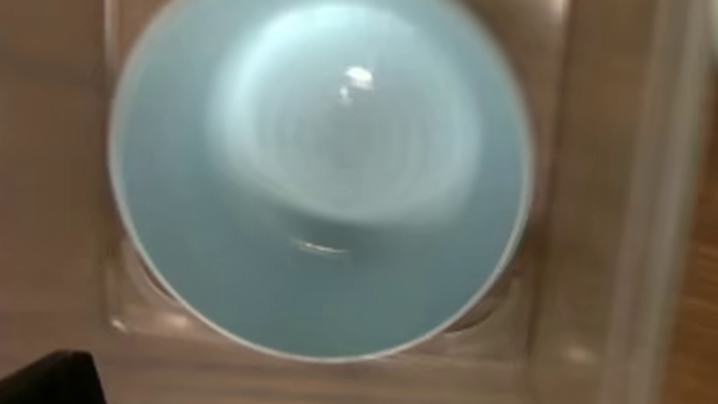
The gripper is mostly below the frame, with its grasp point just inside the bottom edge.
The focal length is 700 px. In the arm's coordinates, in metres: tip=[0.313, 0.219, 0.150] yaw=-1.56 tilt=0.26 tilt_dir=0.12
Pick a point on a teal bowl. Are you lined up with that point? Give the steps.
Teal bowl: pixel (323, 154)
Spot straight below the gripper: (433, 173)
Offset right in the picture ≈ -0.038 m
Offset up in the picture ≈ 0.004 m
Picture right, in the arm's axes = (cos(yaw), sin(yaw)) = (cos(-1.56), sin(-1.56)) = (0.011, -1.000)
Picture up, in the arm's axes = (-sin(yaw), cos(yaw)) = (1.000, 0.011)
Move = offset right * picture right + offset up * picture up = -0.038 * (0.011, -1.000) + 0.004 * (1.000, 0.011) = (0.004, 0.038) m
Goal = tip + move = (0.313, 0.219) + (0.004, 0.038) = (0.317, 0.257) m
Distance to move = sqrt(0.004^2 + 0.038^2) = 0.038 m
Lined up (within 0.02 m)? 0.038 >= 0.02, so no
